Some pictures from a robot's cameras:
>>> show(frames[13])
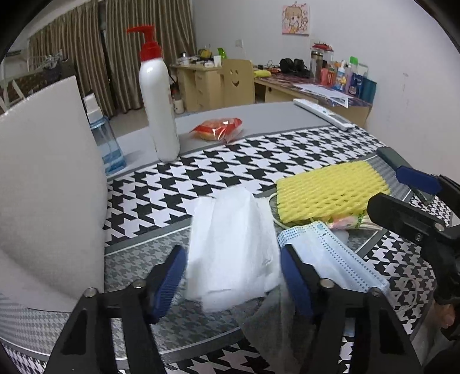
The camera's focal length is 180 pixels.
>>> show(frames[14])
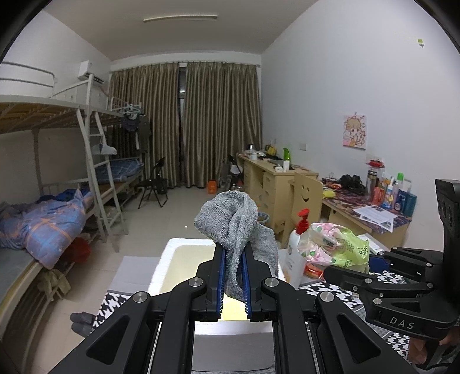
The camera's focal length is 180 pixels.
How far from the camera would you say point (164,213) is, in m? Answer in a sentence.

Looking through the camera, point (164,213) is about 2.536m away.

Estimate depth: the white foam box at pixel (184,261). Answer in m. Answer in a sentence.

Measured from the camera, the white foam box at pixel (184,261) is 0.280m away.

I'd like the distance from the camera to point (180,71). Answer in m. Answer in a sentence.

The camera sees point (180,71) at a depth of 3.246m.

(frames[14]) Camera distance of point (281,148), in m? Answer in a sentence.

The camera sees point (281,148) at a depth of 2.909m.

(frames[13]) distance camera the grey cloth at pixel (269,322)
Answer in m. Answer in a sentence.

The grey cloth at pixel (269,322) appears at a camera distance of 0.089m.

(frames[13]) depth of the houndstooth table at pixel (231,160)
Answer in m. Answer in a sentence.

The houndstooth table at pixel (231,160) appears at a camera distance of 0.253m.

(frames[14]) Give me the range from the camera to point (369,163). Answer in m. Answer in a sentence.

Point (369,163) sits 1.083m from the camera.

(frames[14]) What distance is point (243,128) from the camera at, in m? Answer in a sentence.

The distance from the camera to point (243,128) is 3.749m.

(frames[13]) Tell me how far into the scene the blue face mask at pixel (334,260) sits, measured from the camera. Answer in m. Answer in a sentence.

Along the camera's viewing axis, the blue face mask at pixel (334,260) is 0.103m out.

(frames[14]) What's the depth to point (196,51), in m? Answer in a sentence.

Point (196,51) sits 3.118m from the camera.

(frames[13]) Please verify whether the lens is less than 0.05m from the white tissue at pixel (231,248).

No.

